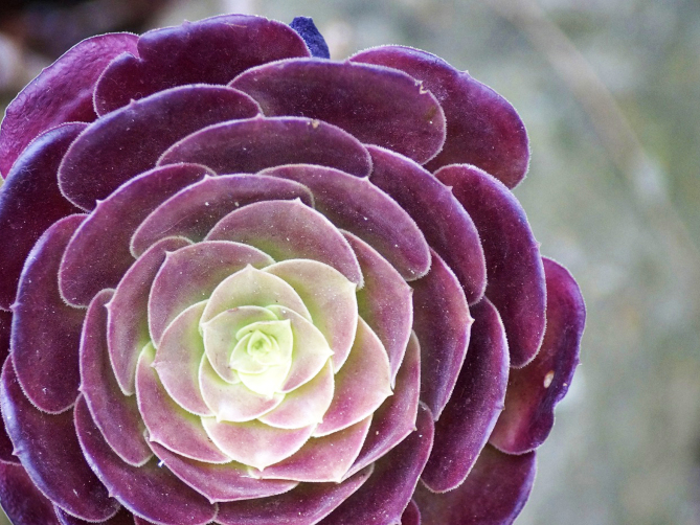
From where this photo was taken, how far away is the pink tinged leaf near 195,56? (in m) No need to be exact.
Approx. 0.24 meters
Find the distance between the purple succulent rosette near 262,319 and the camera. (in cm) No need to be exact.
Approx. 25 centimeters
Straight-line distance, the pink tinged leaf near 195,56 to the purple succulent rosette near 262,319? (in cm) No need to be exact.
Approx. 6 centimeters
